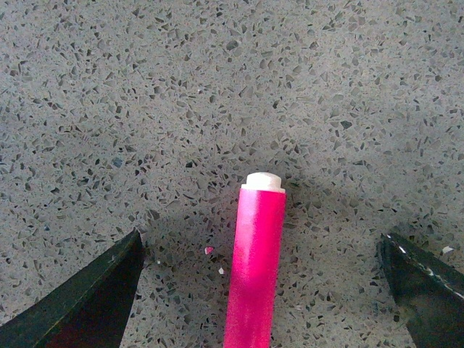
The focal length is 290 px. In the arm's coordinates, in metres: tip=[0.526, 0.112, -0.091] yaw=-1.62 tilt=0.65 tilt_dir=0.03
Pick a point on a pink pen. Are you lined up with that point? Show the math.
Pink pen: pixel (255, 269)
Where the gripper would land if it went straight down: (255, 242)
Gap right in the image ≈ -0.001 m
Gap up in the image ≈ -0.008 m
Image right, in the arm's axes = (cos(yaw), sin(yaw)) = (cos(-1.62), sin(-1.62)) = (-0.049, -0.999)
Image up, in the arm's axes = (-sin(yaw), cos(yaw)) = (0.999, -0.049)
Move = gap right × image right + gap up × image up = -0.001 × (-0.049, -0.999) + (-0.008) × (0.999, -0.049) = (-0.008, 0.001) m
Target = tip + move = (0.526, 0.112) + (-0.008, 0.001) = (0.518, 0.113) m
Distance to move = √((-0.008)² + 0.001²) = 0.008 m
Lined up (within 0.02 m)? 0.008 < 0.02, so yes
